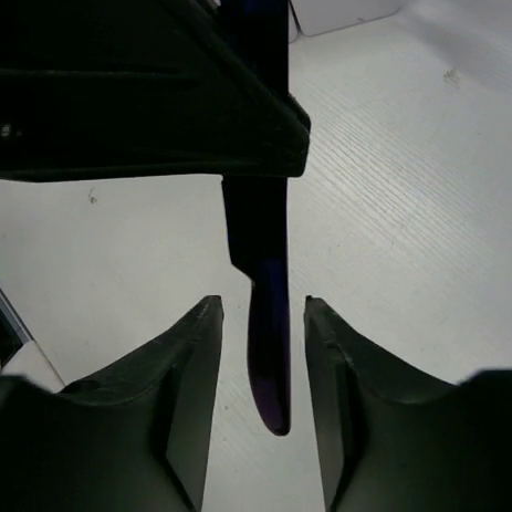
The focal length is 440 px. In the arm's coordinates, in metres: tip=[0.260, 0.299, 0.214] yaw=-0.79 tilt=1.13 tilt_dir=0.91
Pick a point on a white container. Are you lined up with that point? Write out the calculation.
White container: pixel (348, 6)
Where the gripper would land, going straight down: (261, 305)
Gap right in the image ≈ 0.027 m
Gap up in the image ≈ 0.277 m
Image right, in the arm's axes = (cos(yaw), sin(yaw)) = (cos(-0.79), sin(-0.79)) = (0.704, -0.710)
Image up, in the arm's axes = (-sin(yaw), cos(yaw)) = (0.710, 0.704)
Move = gap right · image right + gap up · image up = 0.027 · (0.704, -0.710) + 0.277 · (0.710, 0.704) = (0.216, 0.176) m
Target = tip + move = (0.260, 0.299) + (0.216, 0.176) = (0.476, 0.475) m
Distance to move = √(0.216² + 0.176²) = 0.279 m
Lined up (within 0.02 m)? 0.279 ≥ 0.02, so no
